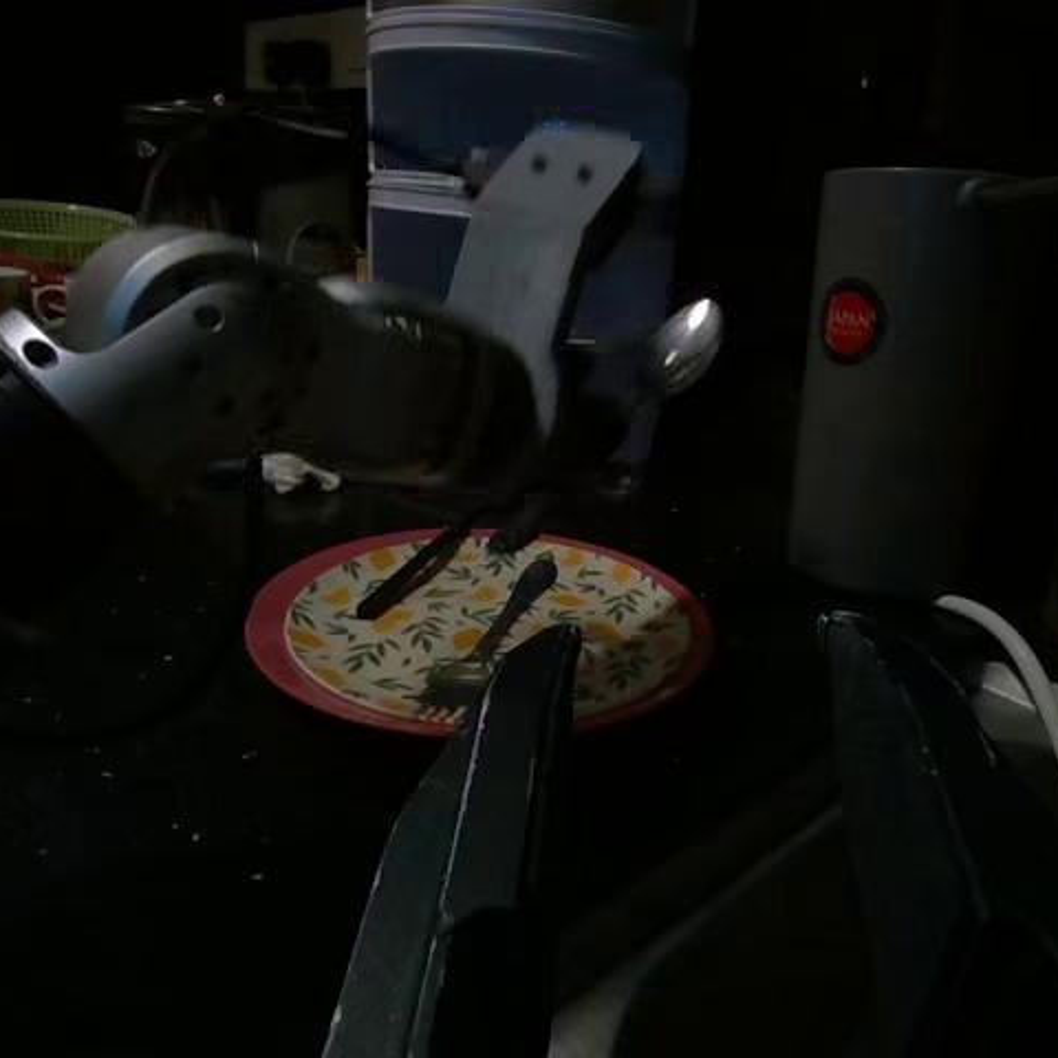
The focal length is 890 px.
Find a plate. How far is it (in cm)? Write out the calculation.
Location: (358, 671)
Endpoints: (245, 632), (710, 632)
Apparent span = 710 − 245 = 465 px
Physical span ≈ 21.7 cm
Depth = focal length × physical span / apparent span = 890 × 21.7 / 465 = 41.5 cm
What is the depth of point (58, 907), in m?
0.257
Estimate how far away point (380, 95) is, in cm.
62.9
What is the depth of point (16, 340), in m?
0.201
